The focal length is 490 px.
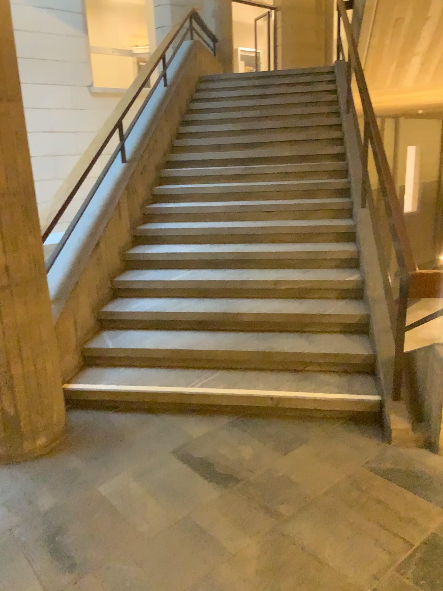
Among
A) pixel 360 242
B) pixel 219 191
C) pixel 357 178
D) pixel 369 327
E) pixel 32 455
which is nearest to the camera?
pixel 32 455

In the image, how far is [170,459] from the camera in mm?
2545

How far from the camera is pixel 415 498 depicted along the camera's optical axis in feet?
7.16

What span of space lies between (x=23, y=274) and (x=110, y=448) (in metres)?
1.03

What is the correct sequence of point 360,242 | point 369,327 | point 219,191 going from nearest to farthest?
point 369,327
point 360,242
point 219,191

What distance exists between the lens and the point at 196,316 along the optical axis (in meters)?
3.57

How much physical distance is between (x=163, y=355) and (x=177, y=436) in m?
0.67

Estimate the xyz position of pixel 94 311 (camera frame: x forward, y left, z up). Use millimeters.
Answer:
(3617, 927, -167)

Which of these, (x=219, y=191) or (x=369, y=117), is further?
(x=219, y=191)

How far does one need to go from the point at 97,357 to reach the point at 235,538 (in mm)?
1726

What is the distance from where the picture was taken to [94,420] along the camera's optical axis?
2945mm

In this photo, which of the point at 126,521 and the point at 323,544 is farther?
the point at 126,521

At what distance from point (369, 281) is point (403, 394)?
1163 mm

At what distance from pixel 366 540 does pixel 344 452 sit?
1.96 ft

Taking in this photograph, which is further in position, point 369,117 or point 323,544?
point 369,117

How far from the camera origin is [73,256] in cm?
323

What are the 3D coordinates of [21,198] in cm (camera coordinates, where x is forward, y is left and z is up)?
(239, 97, 44)

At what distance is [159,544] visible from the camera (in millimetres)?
1985

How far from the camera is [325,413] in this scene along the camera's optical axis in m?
2.88

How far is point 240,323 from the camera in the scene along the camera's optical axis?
3486mm

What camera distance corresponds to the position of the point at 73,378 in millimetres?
3277

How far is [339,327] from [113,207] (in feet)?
6.76

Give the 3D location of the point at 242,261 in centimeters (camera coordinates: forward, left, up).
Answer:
(400, -18, 23)
